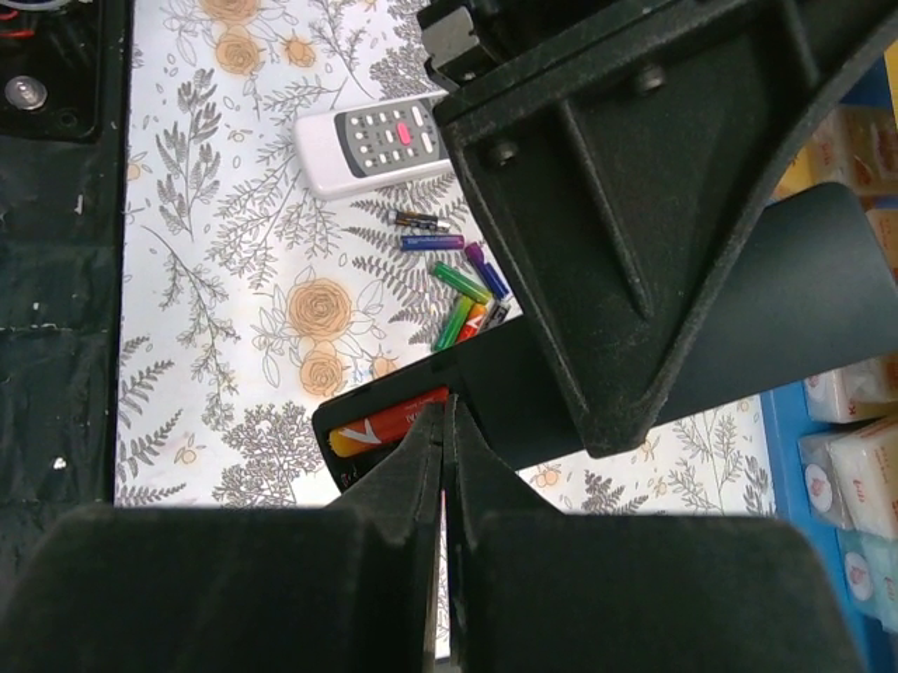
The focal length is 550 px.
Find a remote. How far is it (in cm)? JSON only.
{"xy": [354, 150], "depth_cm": 35.1}
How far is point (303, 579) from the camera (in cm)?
3.2
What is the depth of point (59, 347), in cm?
31.0
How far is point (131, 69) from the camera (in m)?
0.336
